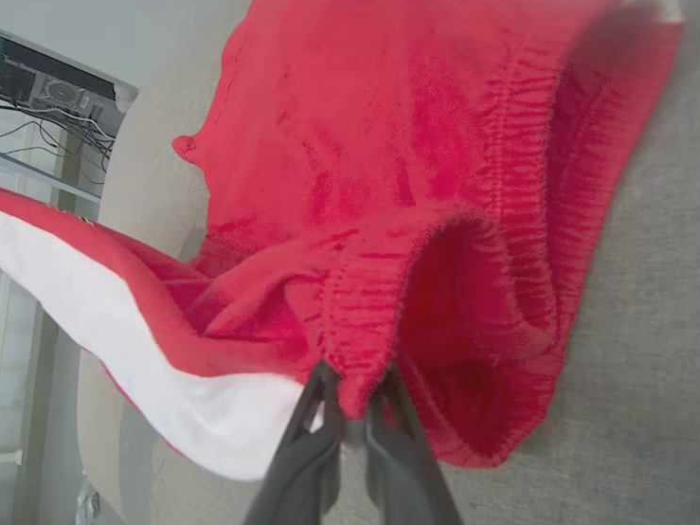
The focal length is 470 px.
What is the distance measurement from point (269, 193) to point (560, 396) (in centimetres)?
17.0

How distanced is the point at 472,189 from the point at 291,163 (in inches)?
4.25

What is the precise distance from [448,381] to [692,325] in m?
0.065

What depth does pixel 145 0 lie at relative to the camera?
2.455 ft

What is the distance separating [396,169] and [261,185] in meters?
0.092

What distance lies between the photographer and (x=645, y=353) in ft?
0.384

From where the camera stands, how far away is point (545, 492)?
0.127 meters

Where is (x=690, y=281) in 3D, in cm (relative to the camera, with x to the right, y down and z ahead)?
(8.3, 0.5, 11.5)

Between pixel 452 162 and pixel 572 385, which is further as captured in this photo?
pixel 452 162

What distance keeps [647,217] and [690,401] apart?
0.161 ft

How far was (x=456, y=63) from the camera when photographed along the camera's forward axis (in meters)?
0.174

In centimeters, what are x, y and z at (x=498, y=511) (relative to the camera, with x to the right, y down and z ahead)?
(4.6, 7.6, 13.5)

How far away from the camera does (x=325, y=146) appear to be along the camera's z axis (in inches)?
8.71

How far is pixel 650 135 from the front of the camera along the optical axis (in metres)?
0.134

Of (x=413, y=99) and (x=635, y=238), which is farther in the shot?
(x=413, y=99)

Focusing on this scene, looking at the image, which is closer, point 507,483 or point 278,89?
point 507,483

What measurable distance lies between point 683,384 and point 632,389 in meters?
0.012

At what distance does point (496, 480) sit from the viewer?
0.138 m

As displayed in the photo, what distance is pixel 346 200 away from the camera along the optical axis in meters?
0.202

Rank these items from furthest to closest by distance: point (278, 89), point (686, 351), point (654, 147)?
point (278, 89)
point (654, 147)
point (686, 351)

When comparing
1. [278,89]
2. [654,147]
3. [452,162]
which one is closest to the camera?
[654,147]

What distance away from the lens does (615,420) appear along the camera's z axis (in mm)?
118

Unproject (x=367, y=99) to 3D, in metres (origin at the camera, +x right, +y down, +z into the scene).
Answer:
(0.007, -0.067, 0.206)
